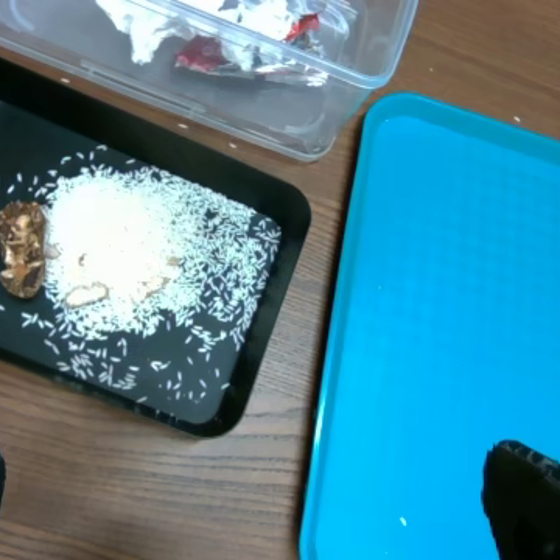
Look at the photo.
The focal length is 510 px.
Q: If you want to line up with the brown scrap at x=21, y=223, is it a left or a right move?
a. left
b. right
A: a. left
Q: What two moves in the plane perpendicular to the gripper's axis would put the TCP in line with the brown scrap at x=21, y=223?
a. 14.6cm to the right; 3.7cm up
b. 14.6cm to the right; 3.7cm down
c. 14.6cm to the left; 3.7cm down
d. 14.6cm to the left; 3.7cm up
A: c. 14.6cm to the left; 3.7cm down
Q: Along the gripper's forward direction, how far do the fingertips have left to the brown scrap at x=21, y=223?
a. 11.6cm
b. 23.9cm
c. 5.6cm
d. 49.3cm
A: b. 23.9cm
